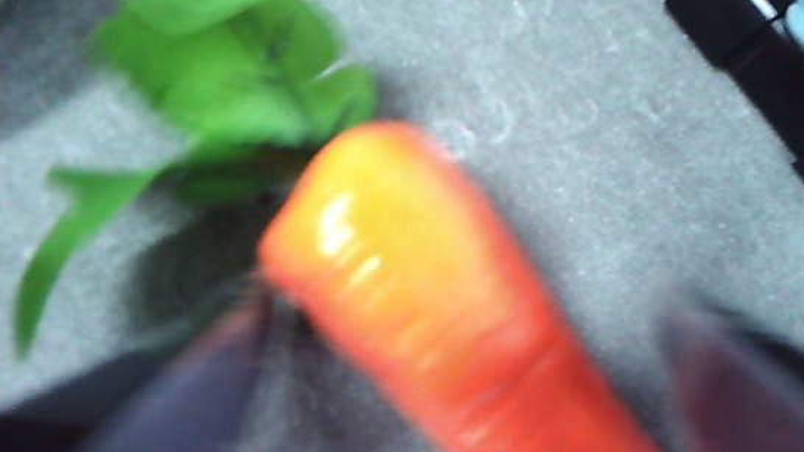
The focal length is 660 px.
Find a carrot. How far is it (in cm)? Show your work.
Pixel: (386, 243)
Edge pixels: (417, 424), (548, 295)
Apparent size = sqrt((548 - 417)**2 + (424 - 295)**2) = 184 px
True size ~ 3.2 cm
Depth = focal length * true size / apparent size = 660 * 3.2 / 184 = 11.5 cm
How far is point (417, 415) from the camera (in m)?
0.12
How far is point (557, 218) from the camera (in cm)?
16.2
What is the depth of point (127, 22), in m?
0.12
